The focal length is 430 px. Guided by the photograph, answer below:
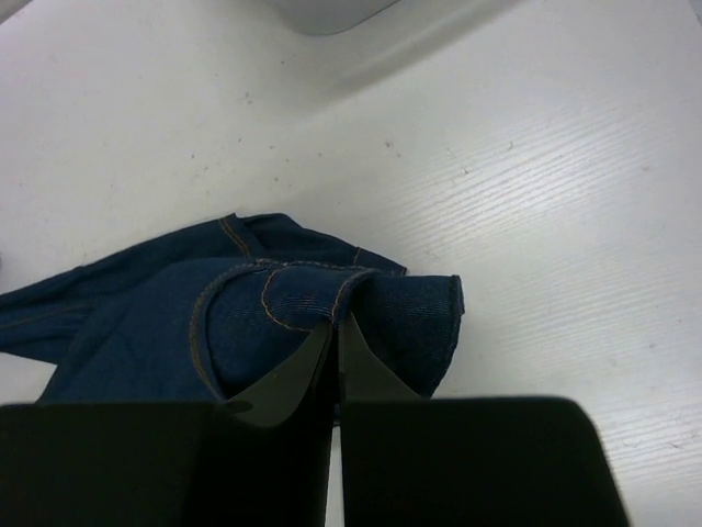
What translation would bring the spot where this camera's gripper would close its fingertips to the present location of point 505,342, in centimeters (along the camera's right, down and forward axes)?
(11.7, 3.6, 16.8)

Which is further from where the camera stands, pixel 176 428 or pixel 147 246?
pixel 147 246

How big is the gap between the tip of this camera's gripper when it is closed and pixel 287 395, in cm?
6.9

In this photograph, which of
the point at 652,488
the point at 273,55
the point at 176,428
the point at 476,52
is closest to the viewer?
the point at 176,428

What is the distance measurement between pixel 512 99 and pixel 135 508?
1.163ft

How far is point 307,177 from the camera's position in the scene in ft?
1.221

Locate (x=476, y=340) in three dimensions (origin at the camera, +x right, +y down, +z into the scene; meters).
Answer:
(0.093, 0.055, 0.323)

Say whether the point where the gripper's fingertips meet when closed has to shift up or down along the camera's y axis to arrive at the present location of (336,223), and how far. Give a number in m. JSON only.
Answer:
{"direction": "up", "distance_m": 0.056}

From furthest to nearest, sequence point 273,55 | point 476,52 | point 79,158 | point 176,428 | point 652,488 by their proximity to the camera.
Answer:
point 79,158, point 273,55, point 476,52, point 652,488, point 176,428

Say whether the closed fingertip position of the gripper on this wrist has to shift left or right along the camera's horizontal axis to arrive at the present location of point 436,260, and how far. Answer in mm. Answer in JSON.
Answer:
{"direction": "right", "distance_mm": 69}

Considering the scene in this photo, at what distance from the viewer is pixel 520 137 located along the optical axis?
0.321m

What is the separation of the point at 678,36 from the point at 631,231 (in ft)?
0.448

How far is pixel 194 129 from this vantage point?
1.350 ft

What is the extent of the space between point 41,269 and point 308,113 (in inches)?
13.55

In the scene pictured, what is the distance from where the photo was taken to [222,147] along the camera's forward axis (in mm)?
401

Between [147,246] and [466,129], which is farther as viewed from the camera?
[147,246]

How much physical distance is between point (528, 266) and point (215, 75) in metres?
0.330

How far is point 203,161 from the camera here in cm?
40.6

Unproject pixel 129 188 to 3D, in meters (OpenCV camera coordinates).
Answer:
(-0.225, -0.080, 0.433)

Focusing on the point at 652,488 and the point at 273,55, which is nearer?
the point at 652,488

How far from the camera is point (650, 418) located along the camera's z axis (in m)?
0.286

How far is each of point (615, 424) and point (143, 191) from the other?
0.450m

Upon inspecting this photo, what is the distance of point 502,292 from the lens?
31.9 cm

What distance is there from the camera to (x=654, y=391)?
286 mm

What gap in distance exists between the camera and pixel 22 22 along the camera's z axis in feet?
1.627

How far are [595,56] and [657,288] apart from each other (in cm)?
17.0

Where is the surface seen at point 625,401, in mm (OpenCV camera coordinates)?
(186, 91, 291)
